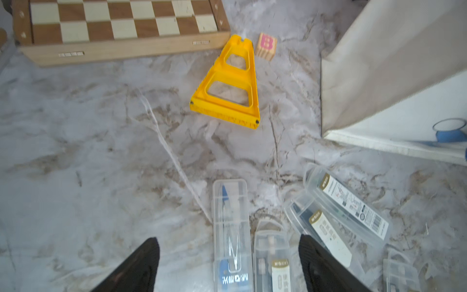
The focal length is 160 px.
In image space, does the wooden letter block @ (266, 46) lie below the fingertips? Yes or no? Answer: No
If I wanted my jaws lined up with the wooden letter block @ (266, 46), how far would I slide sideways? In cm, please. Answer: Right 5.8 centimetres
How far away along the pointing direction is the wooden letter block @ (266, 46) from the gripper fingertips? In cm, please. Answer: Around 24.3 centimetres
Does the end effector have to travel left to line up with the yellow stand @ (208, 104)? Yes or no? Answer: Yes
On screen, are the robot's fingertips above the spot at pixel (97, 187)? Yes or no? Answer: No
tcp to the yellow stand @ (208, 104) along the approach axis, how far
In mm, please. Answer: Around 156 millimetres
